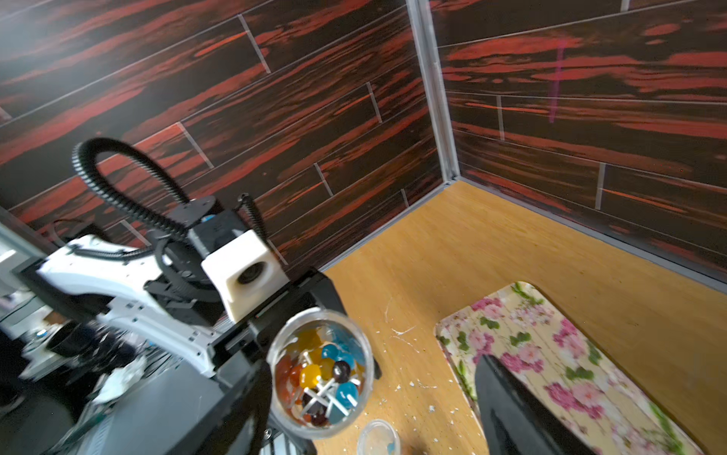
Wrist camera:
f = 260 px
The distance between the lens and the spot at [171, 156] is 23.4 inches.
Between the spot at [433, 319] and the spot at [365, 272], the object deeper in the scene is the spot at [365, 272].
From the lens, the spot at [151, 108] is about 21.6 inches away.
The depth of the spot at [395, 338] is 21.5 inches.
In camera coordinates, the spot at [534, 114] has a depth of 21.2 inches.
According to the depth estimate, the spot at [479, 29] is 22.1 inches from the camera.
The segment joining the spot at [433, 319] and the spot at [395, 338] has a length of 3.5 inches.
